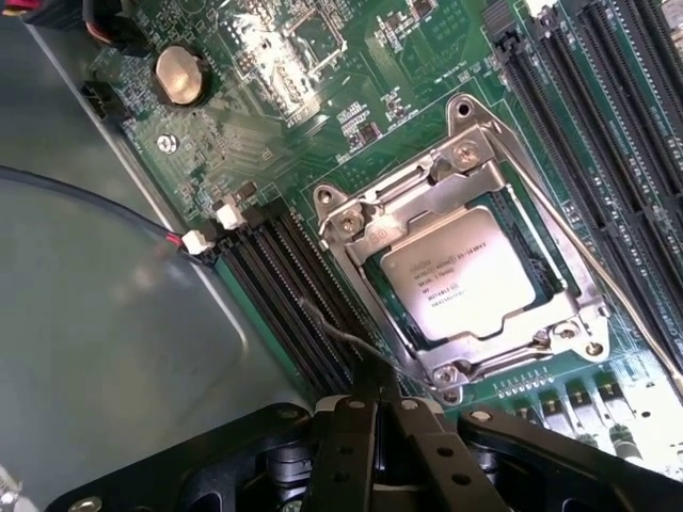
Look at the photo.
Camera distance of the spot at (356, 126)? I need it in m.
Approximately 0.147 meters.
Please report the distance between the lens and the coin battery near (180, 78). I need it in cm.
Approximately 15.5 centimeters.
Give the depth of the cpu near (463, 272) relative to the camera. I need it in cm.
14.5 centimeters, roughly.
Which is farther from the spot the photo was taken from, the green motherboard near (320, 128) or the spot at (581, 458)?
That would be the green motherboard near (320, 128).
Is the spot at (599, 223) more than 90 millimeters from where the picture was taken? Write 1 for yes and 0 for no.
1
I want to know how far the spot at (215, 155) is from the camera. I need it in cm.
I'd say 16.8 centimeters.
